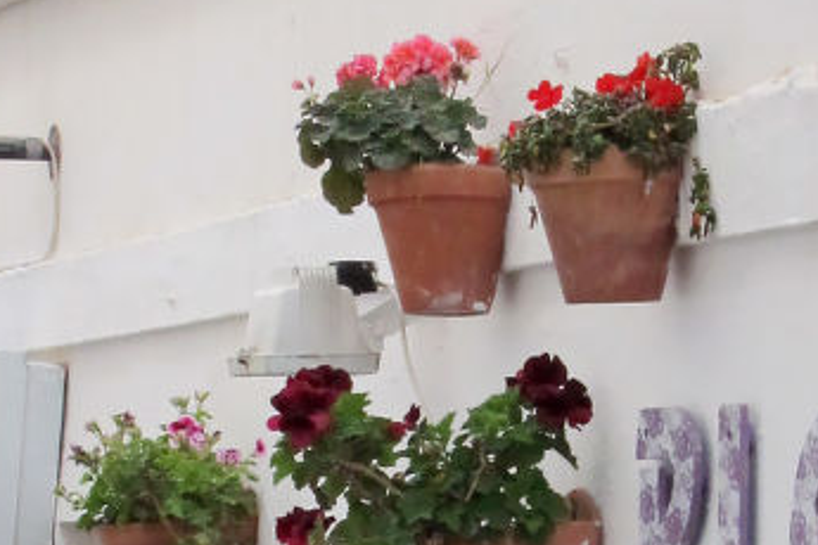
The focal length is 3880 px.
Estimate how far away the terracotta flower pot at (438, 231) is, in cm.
554.3
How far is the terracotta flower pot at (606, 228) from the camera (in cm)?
513.7
